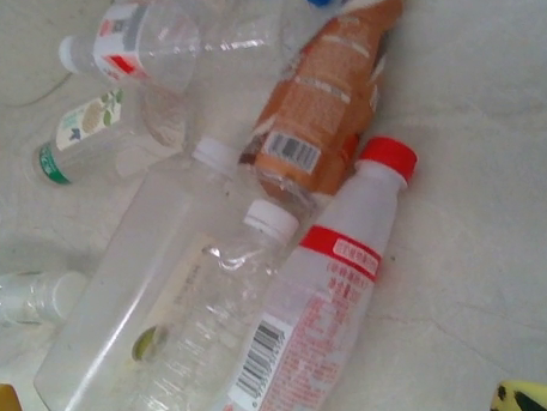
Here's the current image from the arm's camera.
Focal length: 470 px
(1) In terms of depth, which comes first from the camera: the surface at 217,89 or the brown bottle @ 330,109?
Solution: The brown bottle @ 330,109.
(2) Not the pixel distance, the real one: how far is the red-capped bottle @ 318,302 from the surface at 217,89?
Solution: Around 20.7 centimeters.
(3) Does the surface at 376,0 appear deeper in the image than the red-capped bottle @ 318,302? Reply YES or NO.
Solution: YES.
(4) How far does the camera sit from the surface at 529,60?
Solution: Around 26.6 centimeters.
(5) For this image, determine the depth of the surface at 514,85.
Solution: Around 26.7 centimeters.
